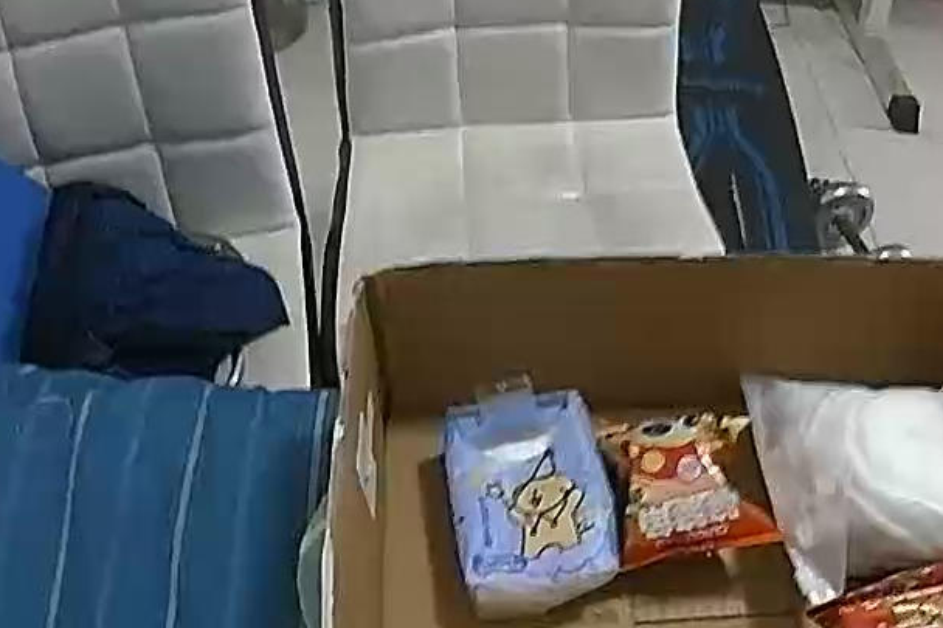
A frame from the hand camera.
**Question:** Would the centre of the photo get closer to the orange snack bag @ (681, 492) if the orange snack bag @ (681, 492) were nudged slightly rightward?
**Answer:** no

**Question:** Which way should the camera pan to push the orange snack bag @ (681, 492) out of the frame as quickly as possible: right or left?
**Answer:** left

